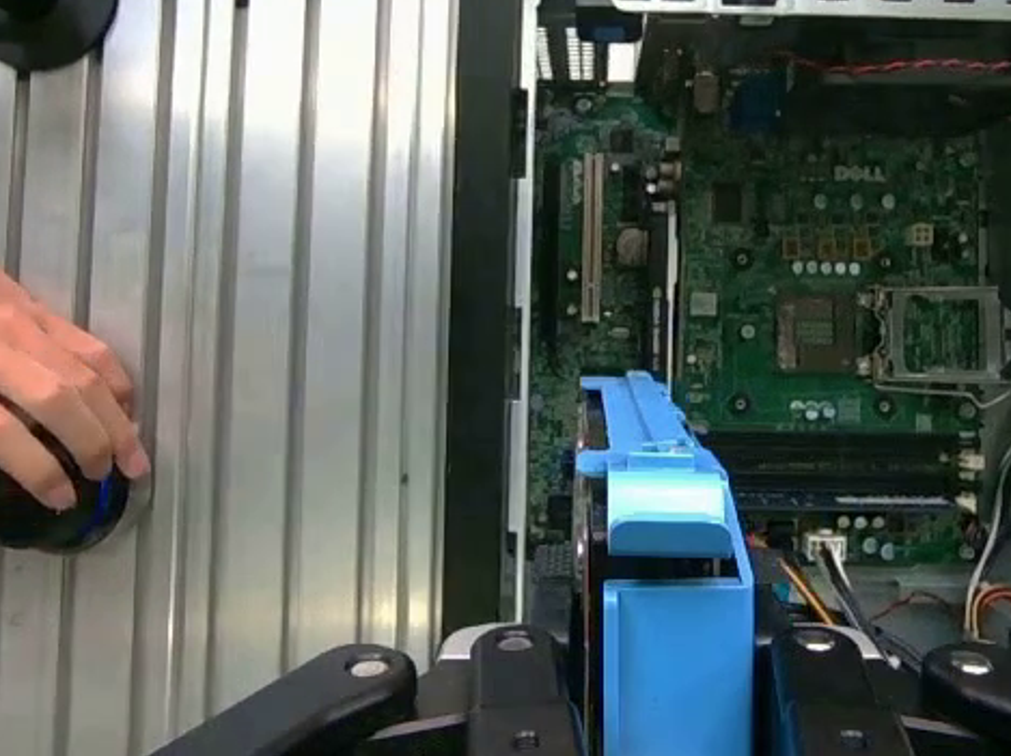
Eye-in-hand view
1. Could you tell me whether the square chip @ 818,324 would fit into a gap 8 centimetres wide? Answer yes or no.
yes
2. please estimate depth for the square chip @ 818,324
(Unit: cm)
44.1 centimetres
